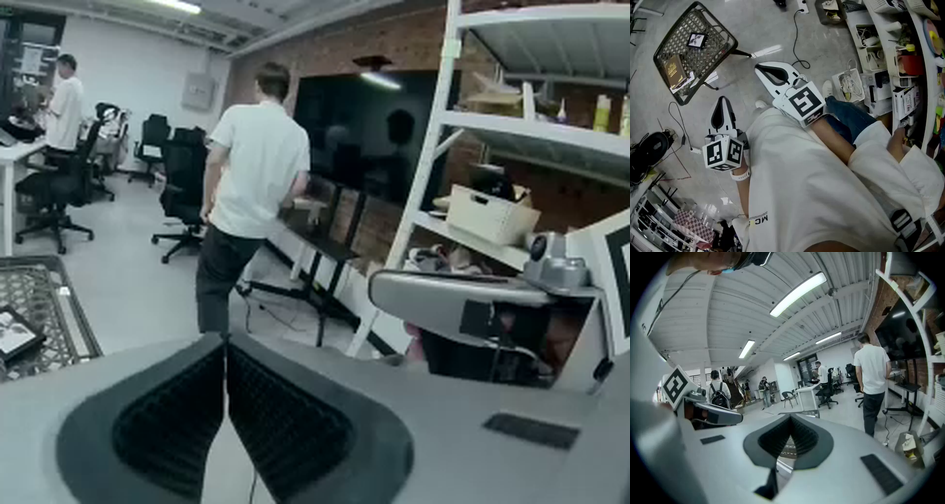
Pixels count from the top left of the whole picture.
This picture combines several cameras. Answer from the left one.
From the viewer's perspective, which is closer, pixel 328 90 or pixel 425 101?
pixel 425 101

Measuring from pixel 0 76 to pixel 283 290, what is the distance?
18.181 feet

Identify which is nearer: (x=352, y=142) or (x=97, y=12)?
(x=352, y=142)

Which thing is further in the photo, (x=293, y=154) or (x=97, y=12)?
(x=97, y=12)

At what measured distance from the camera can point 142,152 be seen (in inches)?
155.81

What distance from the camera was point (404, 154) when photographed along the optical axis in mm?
1497

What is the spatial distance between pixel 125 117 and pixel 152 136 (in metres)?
1.377

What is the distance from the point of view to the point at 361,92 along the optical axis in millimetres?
1640

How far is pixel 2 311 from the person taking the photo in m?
0.433

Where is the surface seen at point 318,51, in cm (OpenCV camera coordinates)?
(15.3, -205.6, 266.9)

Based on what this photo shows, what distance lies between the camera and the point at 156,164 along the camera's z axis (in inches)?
165.29

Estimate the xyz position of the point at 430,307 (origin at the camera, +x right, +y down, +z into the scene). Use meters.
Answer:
(0.067, 0.033, 0.177)

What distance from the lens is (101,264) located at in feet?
5.918

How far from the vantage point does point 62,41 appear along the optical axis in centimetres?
269.6

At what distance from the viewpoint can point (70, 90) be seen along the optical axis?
1.621m

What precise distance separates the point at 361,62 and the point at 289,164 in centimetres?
96.8

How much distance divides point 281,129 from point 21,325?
3.919 feet
